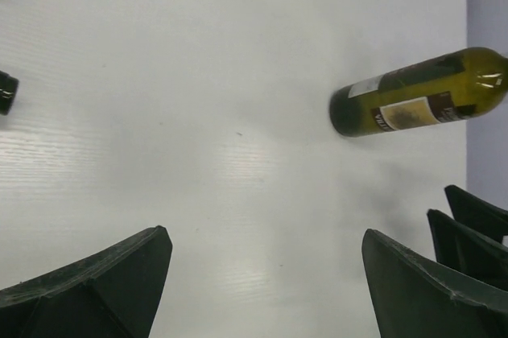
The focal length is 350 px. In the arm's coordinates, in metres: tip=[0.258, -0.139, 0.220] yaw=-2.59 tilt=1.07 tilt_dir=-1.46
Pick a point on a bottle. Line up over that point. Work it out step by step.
Bottle: pixel (448, 88)
Going straight down, the gripper lands at: (127, 218)
Offset right in the image ≈ 0.275 m
Offset up in the image ≈ 0.137 m
Image right, in the arm's axes = (cos(yaw), sin(yaw)) = (cos(-2.59), sin(-2.59)) = (-0.852, -0.524)
Image up, in the arm's axes = (-sin(yaw), cos(yaw)) = (0.524, -0.852)
Move = offset right * image right + offset up * image up = 0.275 * (-0.852, -0.524) + 0.137 * (0.524, -0.852) = (-0.163, -0.261) m
New position = tip + move = (0.258, -0.139) + (-0.163, -0.261) = (0.095, -0.400) m
Length of the move = sqrt((-0.163)^2 + (-0.261)^2) = 0.308 m
Lined up already (within 0.02 m)? 0.308 >= 0.02, so no
